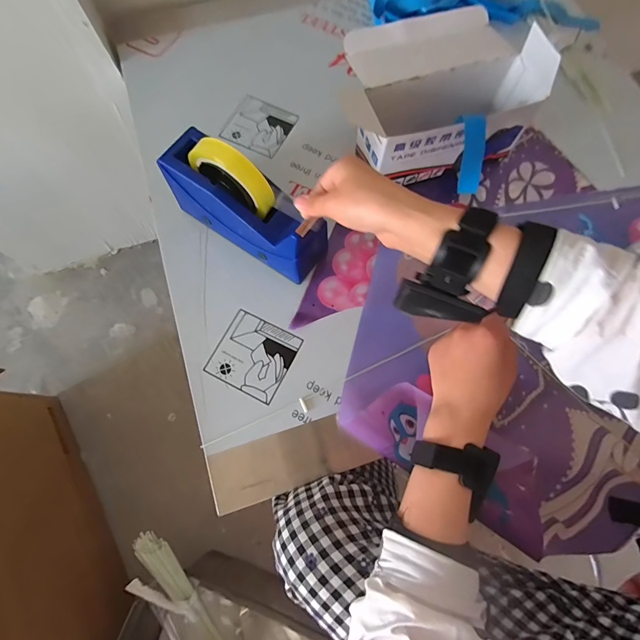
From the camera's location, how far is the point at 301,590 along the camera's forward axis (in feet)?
0.981

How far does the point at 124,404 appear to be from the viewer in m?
0.857

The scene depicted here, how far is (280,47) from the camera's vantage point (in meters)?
0.579

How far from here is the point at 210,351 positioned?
426 millimetres

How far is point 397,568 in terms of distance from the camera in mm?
264

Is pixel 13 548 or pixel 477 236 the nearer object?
pixel 477 236

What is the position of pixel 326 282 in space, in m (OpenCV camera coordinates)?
(0.008, -0.050, 0.455)

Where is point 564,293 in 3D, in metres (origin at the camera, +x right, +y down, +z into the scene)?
(0.160, -0.017, 0.227)

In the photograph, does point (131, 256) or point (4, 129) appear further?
point (131, 256)

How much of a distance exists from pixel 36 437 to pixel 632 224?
42.55 inches

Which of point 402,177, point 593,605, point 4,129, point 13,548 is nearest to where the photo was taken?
point 593,605

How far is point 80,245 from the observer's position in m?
0.920

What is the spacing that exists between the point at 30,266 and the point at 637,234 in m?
1.291

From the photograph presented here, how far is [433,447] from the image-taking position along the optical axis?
30.0 centimetres

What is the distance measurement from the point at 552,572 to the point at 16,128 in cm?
138.9

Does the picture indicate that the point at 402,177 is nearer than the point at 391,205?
No

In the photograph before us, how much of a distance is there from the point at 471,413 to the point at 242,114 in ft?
1.728

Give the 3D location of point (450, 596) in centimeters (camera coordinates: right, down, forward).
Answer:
(9.7, 20.5, 25.6)

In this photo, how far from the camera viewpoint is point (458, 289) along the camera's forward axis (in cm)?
27.9

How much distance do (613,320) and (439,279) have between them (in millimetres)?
113

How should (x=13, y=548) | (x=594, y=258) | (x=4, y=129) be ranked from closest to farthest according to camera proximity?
(x=594, y=258) → (x=13, y=548) → (x=4, y=129)

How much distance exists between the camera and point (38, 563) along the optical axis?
56.2cm

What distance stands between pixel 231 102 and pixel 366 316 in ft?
1.309
